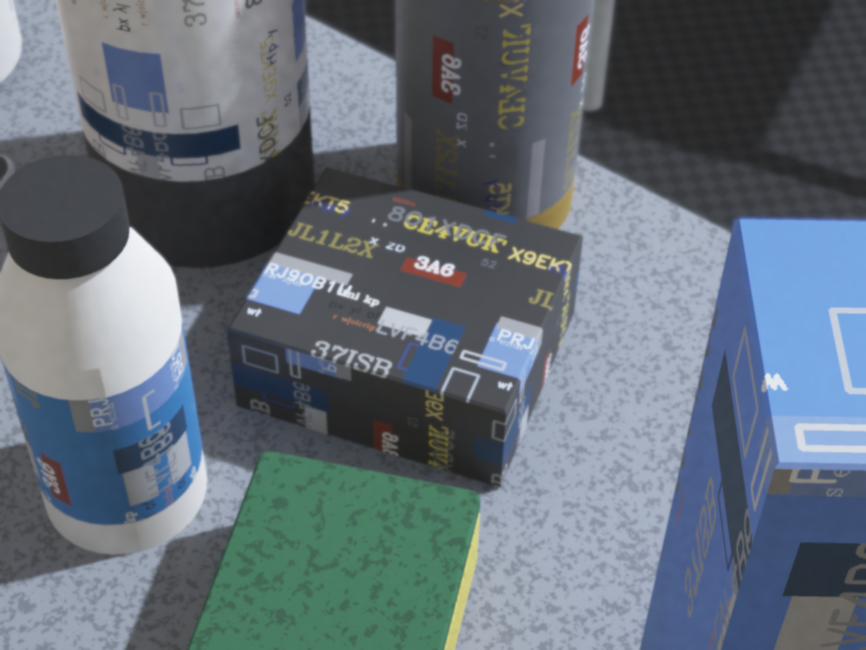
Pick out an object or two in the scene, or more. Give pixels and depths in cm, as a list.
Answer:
- box (407, 324): 46.4 cm

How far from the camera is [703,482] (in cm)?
32.7

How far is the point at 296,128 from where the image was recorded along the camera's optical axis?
20.16 inches

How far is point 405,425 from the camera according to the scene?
0.465 m

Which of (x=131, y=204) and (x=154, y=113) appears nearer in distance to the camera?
(x=154, y=113)

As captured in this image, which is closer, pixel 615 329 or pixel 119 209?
pixel 119 209

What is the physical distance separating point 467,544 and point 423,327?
2.86 inches

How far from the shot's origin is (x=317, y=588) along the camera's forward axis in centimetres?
41.1

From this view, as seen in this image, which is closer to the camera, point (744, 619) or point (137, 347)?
point (744, 619)

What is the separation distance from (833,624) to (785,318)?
0.200 feet

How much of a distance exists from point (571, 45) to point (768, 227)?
0.196 meters

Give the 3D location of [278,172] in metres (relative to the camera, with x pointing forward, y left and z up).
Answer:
(0.514, 0.050, 0.049)

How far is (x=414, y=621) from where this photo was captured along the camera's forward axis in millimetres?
405

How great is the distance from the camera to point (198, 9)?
451 millimetres

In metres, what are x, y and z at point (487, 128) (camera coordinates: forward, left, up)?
(0.492, -0.017, 0.061)

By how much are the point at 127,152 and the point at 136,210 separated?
0.026m

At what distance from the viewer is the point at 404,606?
16.05 inches

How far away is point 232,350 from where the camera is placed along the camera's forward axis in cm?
46.9
